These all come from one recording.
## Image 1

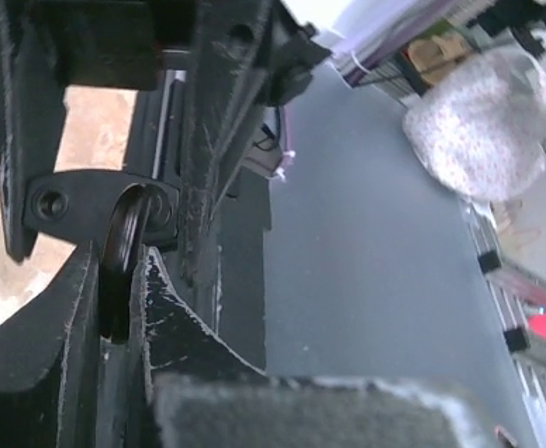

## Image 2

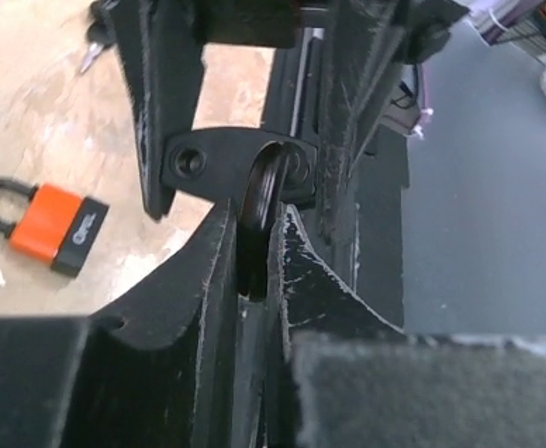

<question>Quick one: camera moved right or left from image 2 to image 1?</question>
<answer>Right</answer>
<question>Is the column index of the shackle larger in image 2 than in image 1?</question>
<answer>Yes</answer>
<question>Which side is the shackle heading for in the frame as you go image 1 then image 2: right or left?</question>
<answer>Right</answer>
